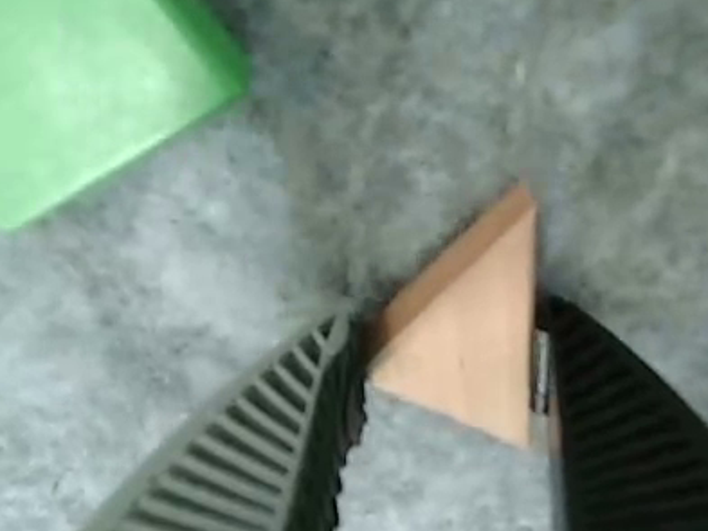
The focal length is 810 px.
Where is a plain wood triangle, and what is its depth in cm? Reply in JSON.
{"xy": [454, 333], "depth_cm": 11.1}
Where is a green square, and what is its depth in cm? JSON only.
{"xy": [54, 45], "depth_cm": 8.0}
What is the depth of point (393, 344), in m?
0.113
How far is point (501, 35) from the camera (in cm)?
9.2
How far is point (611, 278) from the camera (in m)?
0.115
